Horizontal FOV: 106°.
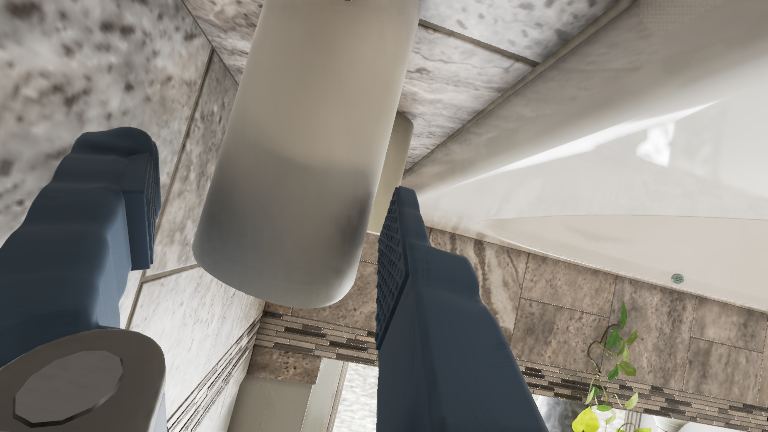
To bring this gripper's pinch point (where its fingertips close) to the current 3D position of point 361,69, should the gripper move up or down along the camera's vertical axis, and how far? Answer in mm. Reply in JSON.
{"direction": "up", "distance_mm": 59}

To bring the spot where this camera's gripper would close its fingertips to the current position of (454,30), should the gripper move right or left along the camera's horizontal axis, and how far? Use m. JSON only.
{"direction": "right", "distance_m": 0.038}

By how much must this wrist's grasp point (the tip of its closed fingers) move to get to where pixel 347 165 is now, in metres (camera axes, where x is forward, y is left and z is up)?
(-0.024, 0.016, 0.020)

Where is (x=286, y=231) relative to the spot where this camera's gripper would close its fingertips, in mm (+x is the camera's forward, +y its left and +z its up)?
(-34, 37, -7)

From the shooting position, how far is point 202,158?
0.27 meters

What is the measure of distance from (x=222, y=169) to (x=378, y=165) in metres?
0.07

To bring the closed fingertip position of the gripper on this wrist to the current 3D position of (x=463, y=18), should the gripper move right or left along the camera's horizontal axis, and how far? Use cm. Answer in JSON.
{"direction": "right", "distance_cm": 4.0}

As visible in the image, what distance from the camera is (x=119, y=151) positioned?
94 millimetres

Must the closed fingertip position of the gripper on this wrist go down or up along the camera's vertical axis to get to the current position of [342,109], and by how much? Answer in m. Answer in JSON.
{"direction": "up", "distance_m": 0.041}

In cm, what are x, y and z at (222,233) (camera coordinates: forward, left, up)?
(11.1, 6.1, -0.7)

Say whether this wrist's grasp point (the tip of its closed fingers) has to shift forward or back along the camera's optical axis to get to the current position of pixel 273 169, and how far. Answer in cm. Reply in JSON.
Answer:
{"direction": "back", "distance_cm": 3.4}

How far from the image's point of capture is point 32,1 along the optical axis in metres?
0.11

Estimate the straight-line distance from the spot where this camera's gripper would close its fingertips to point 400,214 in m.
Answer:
0.03

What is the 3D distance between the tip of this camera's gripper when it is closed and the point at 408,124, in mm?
166

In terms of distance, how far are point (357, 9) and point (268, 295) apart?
11.8 centimetres

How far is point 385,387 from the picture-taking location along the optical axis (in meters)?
0.07

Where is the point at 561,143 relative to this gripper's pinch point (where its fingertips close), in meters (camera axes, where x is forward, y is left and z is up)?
(0.012, -0.094, 0.037)

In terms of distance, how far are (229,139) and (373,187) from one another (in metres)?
0.06

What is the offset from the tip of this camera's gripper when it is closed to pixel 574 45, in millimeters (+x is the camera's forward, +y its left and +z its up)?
(2, -95, 84)

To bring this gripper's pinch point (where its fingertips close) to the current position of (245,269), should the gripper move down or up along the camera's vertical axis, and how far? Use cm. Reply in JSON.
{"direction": "down", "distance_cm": 2.1}
